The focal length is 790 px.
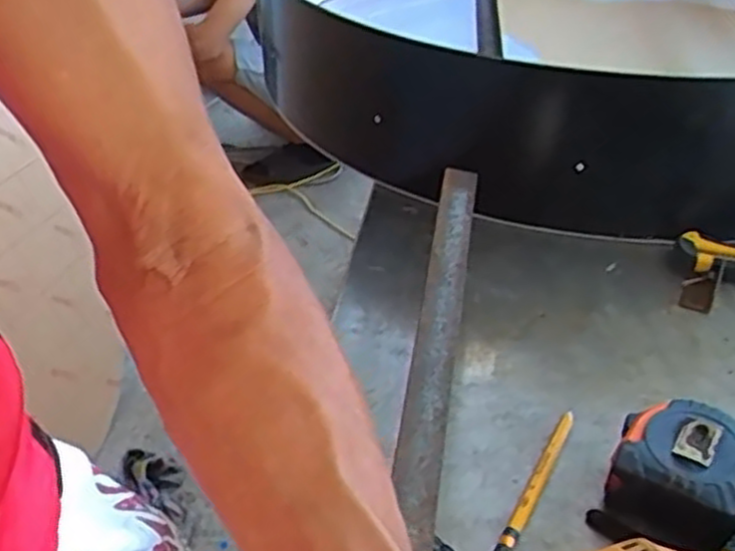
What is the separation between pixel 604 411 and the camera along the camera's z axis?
549 mm

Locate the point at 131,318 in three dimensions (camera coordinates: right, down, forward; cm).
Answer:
(-9.4, 1.7, 31.8)

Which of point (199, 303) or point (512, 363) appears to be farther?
point (512, 363)

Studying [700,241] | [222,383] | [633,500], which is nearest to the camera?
[222,383]

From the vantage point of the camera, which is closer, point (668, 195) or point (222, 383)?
point (222, 383)

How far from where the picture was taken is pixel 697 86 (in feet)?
2.051

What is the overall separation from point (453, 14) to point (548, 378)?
0.874 m

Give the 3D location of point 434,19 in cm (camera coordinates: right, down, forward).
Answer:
(11.4, -43.6, 134.9)

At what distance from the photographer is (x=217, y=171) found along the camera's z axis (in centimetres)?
29.9

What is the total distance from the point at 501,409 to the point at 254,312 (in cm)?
30.7

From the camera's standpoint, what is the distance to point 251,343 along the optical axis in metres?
0.290

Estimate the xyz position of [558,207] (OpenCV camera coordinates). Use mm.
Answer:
(181, -64, 737)

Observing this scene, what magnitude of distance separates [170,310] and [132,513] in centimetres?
24.3

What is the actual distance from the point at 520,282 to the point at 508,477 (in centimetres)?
22.8

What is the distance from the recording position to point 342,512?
0.898 feet

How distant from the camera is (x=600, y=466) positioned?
1.648ft

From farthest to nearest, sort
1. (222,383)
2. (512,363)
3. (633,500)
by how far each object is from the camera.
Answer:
(512,363), (633,500), (222,383)

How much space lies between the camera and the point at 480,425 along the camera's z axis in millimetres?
539

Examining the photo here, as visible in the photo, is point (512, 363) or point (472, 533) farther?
point (512, 363)

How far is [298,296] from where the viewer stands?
0.999ft

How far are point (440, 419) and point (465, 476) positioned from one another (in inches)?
3.22

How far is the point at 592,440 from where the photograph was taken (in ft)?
1.725

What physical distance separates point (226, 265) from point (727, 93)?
49.3 centimetres
